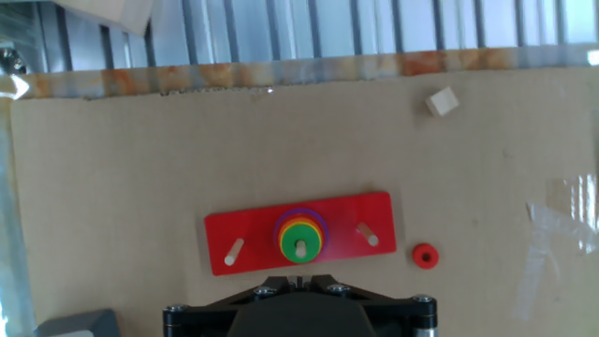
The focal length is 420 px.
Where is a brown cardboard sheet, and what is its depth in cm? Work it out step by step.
Position in the image: (136, 164)
Edges: (20, 207), (543, 202)
Size in pixels = sqrt((543 - 20)^2 + (207 - 202)^2) = 523 px
True size ≈ 51.1 cm
Distance from the camera = focal length * true size / size in pixels = 420 * 51.1 / 523 = 41.0 cm
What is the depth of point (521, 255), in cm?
42.4
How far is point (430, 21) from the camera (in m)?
0.41
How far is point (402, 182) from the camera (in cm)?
41.5
